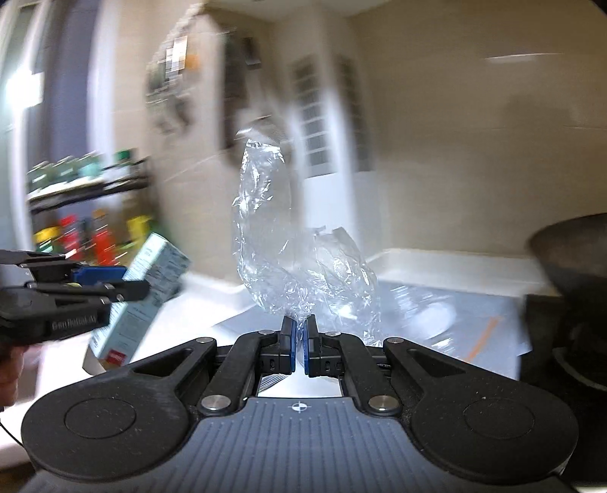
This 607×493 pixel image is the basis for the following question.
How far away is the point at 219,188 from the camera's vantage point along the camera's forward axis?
53.4 cm

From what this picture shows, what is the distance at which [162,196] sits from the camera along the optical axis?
0.746m

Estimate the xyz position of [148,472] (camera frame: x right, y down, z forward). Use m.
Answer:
(-0.026, 0.037, 0.031)

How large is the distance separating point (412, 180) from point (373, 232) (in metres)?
0.158

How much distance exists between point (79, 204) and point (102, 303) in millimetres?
755

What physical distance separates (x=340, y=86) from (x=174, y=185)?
0.477 m

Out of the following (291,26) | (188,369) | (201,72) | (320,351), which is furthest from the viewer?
(291,26)

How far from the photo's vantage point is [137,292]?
8.57 inches

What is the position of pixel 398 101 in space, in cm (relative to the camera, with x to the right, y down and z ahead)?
(23.1, -36.2, 57.6)

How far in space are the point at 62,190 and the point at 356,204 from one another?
0.759 meters

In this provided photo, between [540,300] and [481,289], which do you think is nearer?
[540,300]

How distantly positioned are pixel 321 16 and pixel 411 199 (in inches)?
19.97

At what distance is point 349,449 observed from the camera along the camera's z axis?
0.139 feet

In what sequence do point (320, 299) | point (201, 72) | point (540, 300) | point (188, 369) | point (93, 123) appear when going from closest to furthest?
point (188, 369), point (320, 299), point (540, 300), point (201, 72), point (93, 123)

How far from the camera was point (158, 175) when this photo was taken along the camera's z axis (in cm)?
74.1

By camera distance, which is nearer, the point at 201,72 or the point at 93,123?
the point at 201,72

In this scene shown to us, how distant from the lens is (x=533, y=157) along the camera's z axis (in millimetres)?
400

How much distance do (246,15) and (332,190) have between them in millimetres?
514

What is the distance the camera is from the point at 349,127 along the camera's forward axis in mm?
581

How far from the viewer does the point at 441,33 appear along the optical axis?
44.1cm

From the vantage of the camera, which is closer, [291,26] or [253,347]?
[253,347]

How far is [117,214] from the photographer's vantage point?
0.778m

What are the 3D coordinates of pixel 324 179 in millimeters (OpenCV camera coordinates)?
(51, -165, 619)
